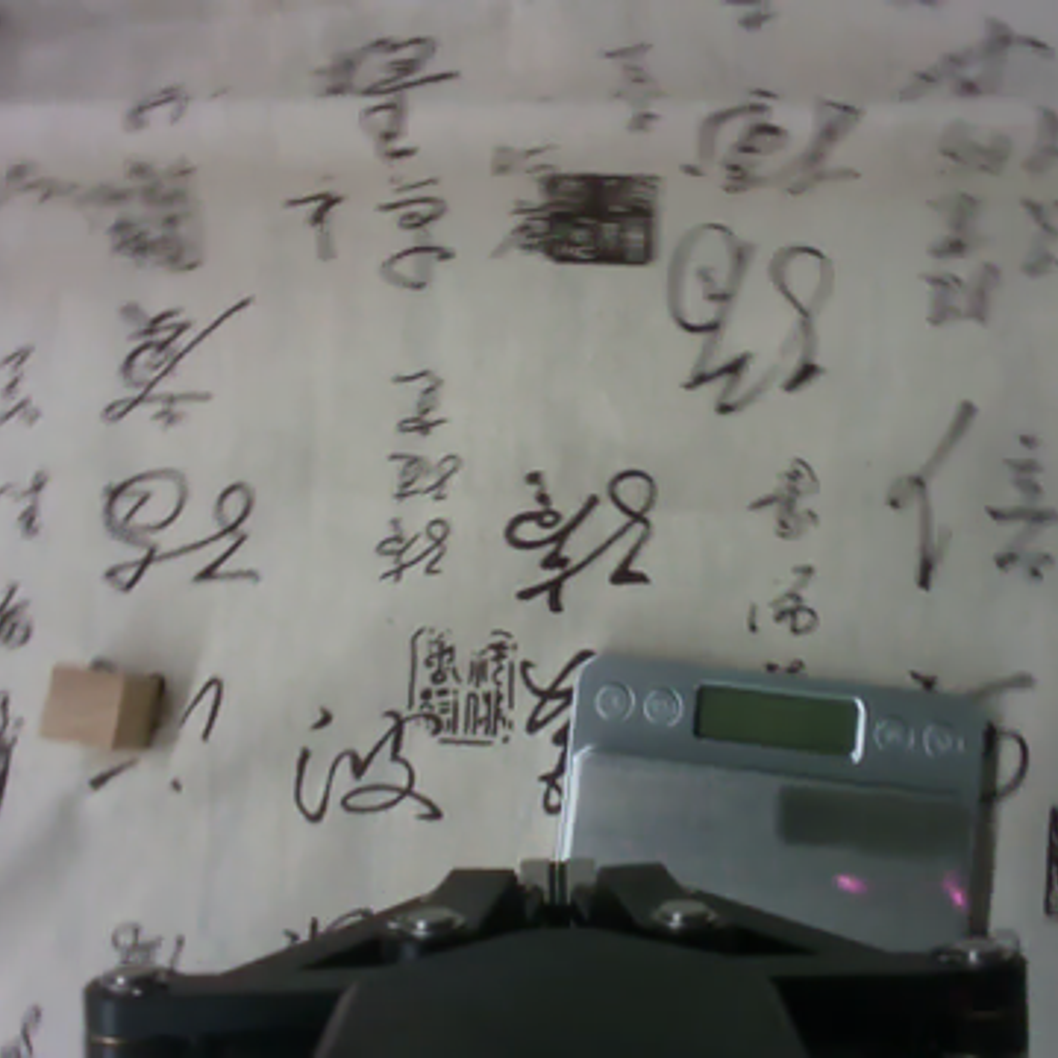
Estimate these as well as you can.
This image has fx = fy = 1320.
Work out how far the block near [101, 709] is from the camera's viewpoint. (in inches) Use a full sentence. Along the camera's viewing axis, the block near [101, 709] is 13.1 inches out.
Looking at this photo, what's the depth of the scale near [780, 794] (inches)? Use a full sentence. The scale near [780, 794] sits 13.1 inches from the camera.
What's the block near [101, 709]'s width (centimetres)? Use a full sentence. A grasp on the block near [101, 709] requires a jaw opening of about 1.9 centimetres.
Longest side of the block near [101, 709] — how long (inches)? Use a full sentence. In the real world, the longest dimension of the block near [101, 709] is about 1.1 inches.
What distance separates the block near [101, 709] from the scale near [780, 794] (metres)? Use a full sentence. A straight line from the block near [101, 709] to the scale near [780, 794] would be 0.171 metres long.
